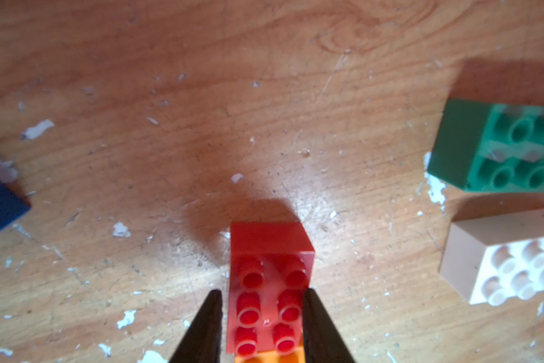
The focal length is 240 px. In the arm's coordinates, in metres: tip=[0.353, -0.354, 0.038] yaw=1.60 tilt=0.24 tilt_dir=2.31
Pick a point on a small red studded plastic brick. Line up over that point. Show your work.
Small red studded plastic brick: at (268, 285)
Going straight down, the gripper lands at: (261, 302)
Error right in the picture ≈ 0.002 m
Error up in the picture ≈ 0.010 m
Picture right, in the arm's axes = (cos(yaw), sin(yaw)) = (cos(1.60), sin(1.60)) = (-0.029, 1.000)
Picture up, in the arm's axes = (-sin(yaw), cos(yaw)) = (-1.000, -0.029)
Move = error right × picture right + error up × picture up = 0.002 × (-0.029, 1.000) + 0.010 × (-1.000, -0.029) = (-0.010, 0.002) m
New position = tip + move = (0.353, -0.354) + (-0.010, 0.002) = (0.343, -0.352) m
Distance to move = √((-0.010)² + 0.002²) = 0.010 m
Lined up before moving (within 0.02 m)? 0.010 < 0.02, so yes
